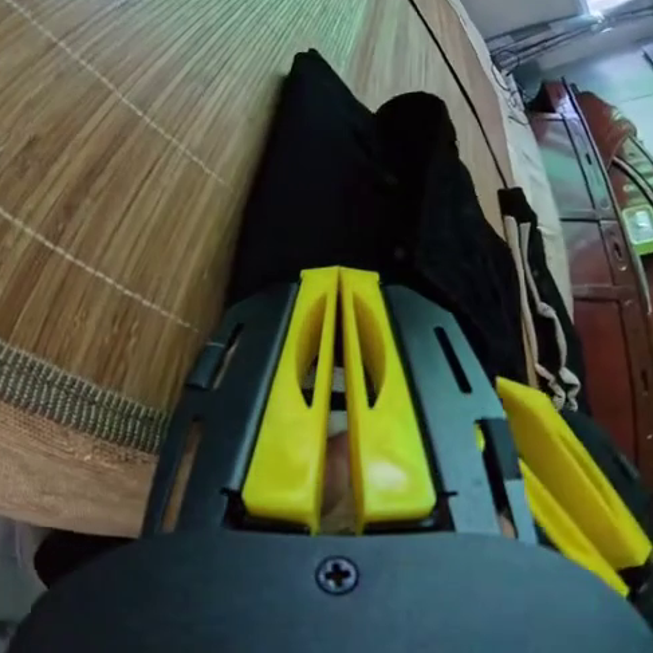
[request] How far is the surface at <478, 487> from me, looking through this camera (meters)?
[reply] 0.065 m.
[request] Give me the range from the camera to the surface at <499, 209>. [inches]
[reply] About 24.8 in.
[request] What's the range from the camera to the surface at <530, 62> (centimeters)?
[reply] The depth is 155.2 cm.
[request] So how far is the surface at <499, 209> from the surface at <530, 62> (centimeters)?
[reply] 171.3 cm or so.
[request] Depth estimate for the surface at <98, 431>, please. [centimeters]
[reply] 9.7 cm.
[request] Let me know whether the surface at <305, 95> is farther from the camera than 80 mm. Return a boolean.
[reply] true
